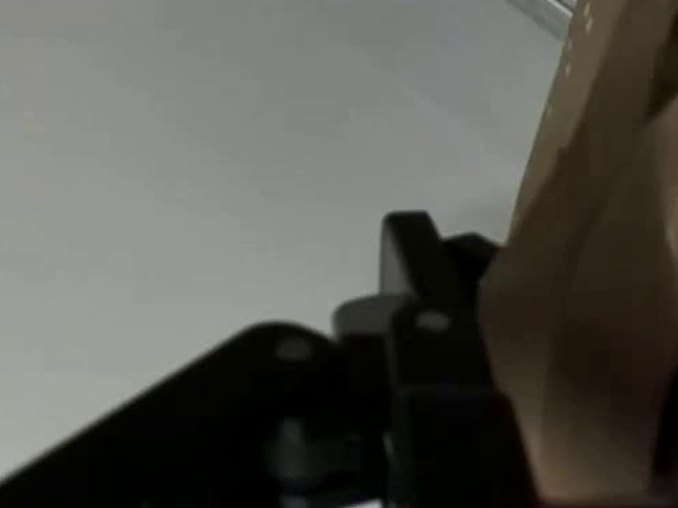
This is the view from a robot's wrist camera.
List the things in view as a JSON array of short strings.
["black jointed gripper", "brown object with pale specks", "grey surface"]
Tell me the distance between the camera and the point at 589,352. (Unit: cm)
12.7 centimetres
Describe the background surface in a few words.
A plain, smooth grey surface
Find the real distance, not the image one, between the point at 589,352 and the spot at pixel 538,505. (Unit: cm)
3.9 centimetres
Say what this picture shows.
A blurry close-up shows black jointed gripper parts beside a brown, tan object with a few pale specks, against a plain grey surface.
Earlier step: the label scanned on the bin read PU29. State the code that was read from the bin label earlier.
The bin label read PU29.
